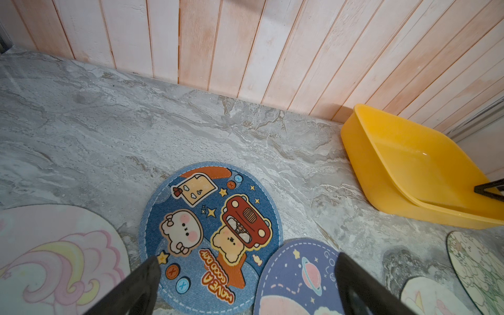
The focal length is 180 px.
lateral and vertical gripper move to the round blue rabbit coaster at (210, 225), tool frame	left 2 inches, down 3 inches
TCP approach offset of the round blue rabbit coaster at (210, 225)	4 inches
